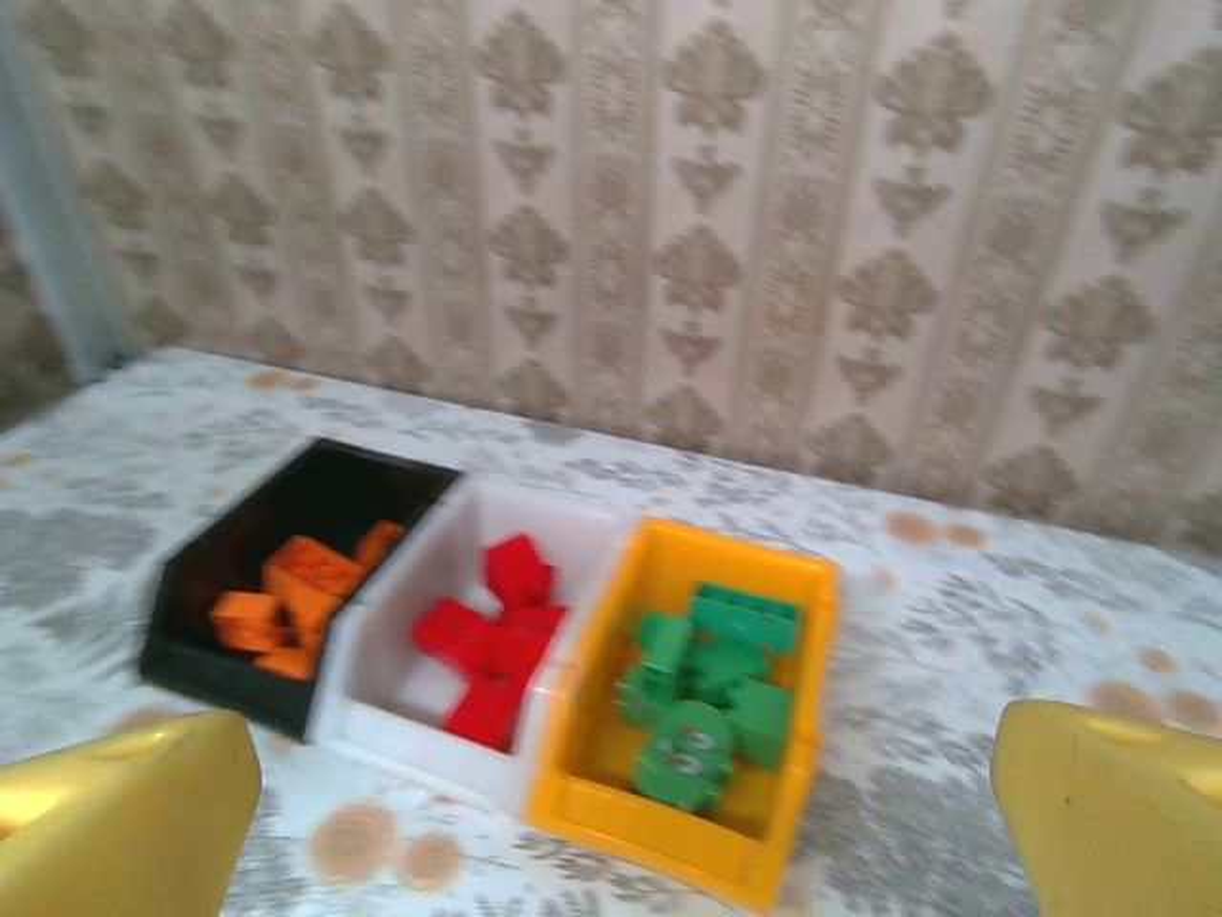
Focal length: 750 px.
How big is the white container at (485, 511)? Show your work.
Actual size ≈ 18.2 cm
Edges: (404, 776), (518, 486)
Apparent size = √((518 - 404)² + (776 - 486)²) = 312 px
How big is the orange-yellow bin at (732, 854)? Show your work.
Actual size ≈ 18.1 cm
Edges: (644, 864), (745, 542)
Apparent size = √((745 - 644)² + (864 - 542)²) = 337 px
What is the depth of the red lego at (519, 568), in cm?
46.2
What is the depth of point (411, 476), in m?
0.497
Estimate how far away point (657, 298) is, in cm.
59.9
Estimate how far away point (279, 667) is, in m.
0.413
